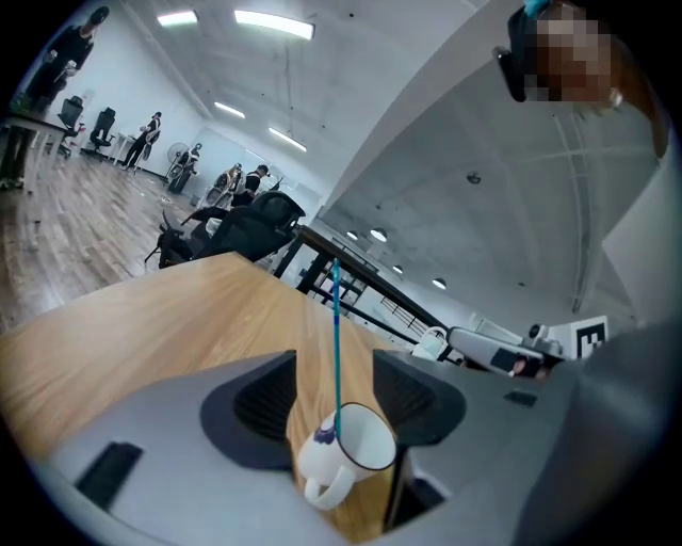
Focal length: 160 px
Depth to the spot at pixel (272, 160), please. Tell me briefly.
Along the camera's viewing axis, the spot at pixel (272, 160) is 405.8 cm out.
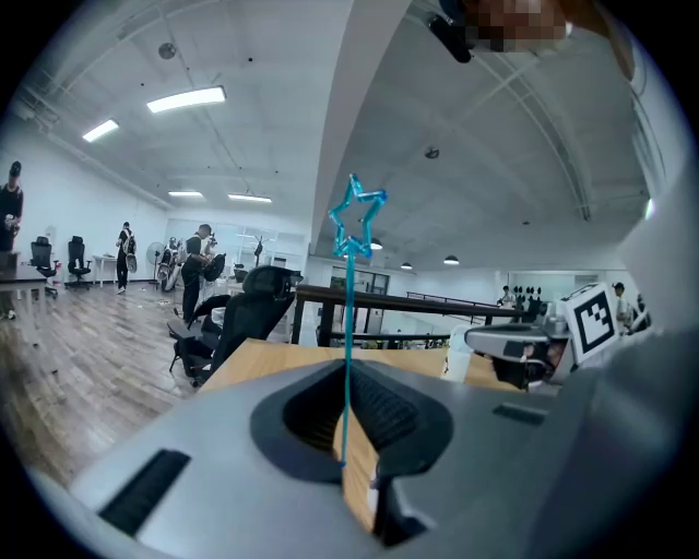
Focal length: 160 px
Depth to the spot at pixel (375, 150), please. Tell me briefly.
Along the camera's viewing axis, the spot at pixel (375, 150) is 249.7 cm out.
